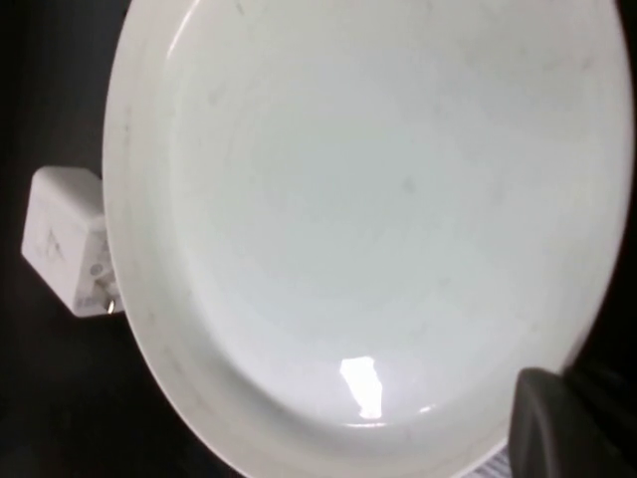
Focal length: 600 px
### Find the depth of the surface at 133,226. Measure in cm.
23.9cm

### From the camera, how far is the surface at 17,264? Measure in cm.
35.1cm

### How far is the surface at 17,264 located from the surface at 497,100? Measure in cm.
29.9cm

### How far is the surface at 541,256 to the surface at 133,226? Measure in cm.
15.8cm

### From this vantage point, how far off is the surface at 590,328? Measure in cm.
13.3cm

### depth of the surface at 212,409
Measure in cm.
21.1cm

### What's the distance from my viewpoint to the surface at 541,256? Measure in cm.
14.3cm

### Estimate depth: the surface at 530,199. Measure in cm.
14.5cm

